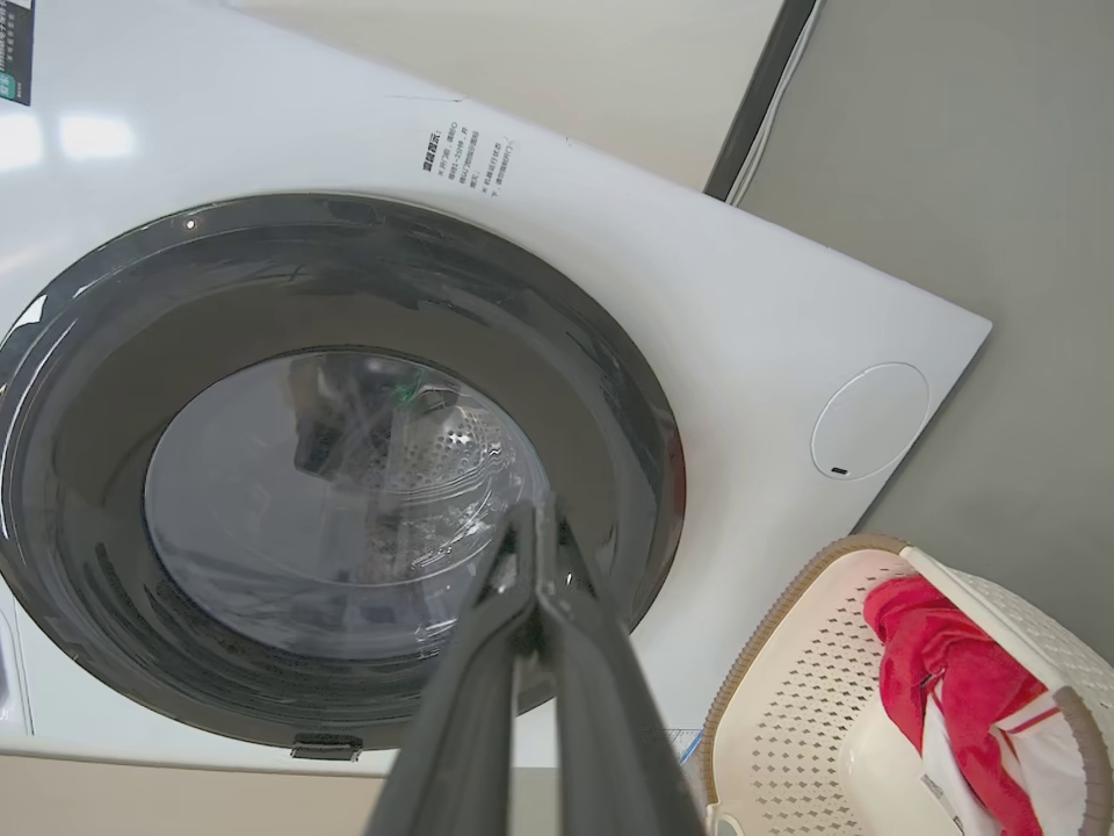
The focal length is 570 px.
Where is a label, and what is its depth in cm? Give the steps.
Location: (467, 152)
Edges: (426, 141), (509, 169)
Span in the image = √((509 - 426)² + (169 - 141)²) = 88 px
Real span ≈ 4.7 cm
Distance from the camera = focal length · real span / span in the image = 570 · 4.7 / 88 = 30.4 cm
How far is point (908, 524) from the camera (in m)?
0.48
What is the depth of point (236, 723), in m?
0.48
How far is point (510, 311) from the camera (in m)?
0.32
